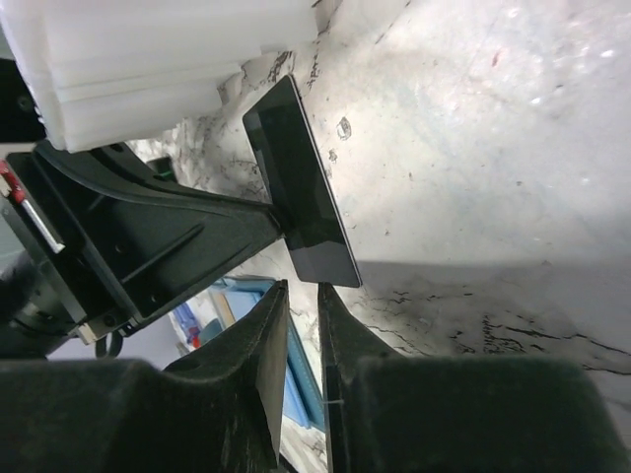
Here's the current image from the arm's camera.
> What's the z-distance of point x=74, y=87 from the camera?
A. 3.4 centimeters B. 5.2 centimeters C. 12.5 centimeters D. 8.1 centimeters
D
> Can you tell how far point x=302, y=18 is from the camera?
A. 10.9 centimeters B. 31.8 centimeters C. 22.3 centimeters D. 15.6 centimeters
A
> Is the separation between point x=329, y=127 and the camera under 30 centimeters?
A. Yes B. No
A
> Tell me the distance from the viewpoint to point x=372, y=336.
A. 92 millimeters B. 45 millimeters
A
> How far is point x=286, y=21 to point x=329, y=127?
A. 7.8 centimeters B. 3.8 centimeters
B
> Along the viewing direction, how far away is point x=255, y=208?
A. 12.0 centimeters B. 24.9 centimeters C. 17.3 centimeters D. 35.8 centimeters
C
